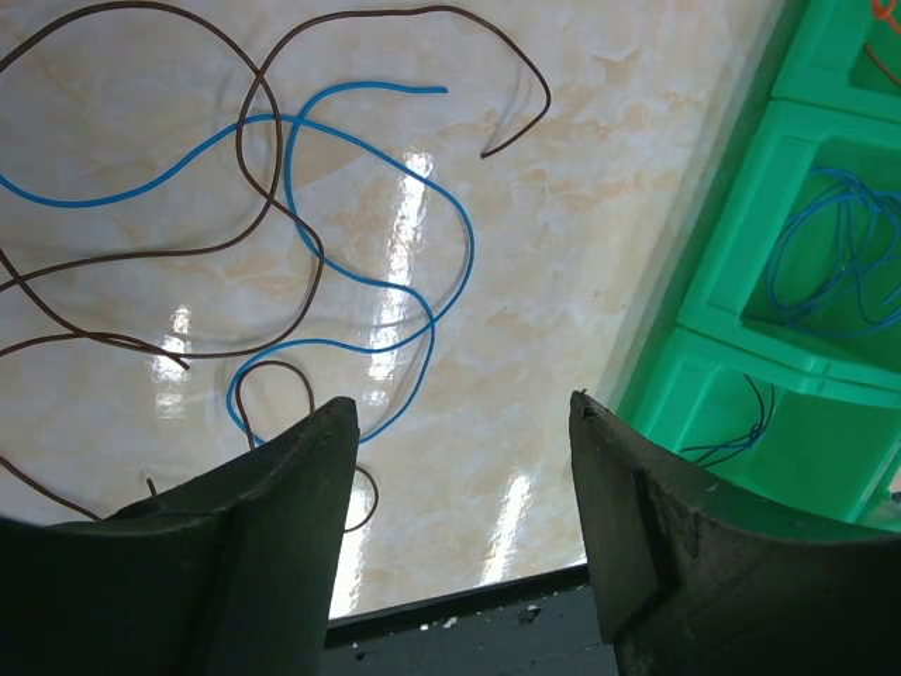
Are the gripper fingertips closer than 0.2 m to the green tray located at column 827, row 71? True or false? False
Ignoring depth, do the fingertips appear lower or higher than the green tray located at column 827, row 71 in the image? Lower
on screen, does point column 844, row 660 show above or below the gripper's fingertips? Below
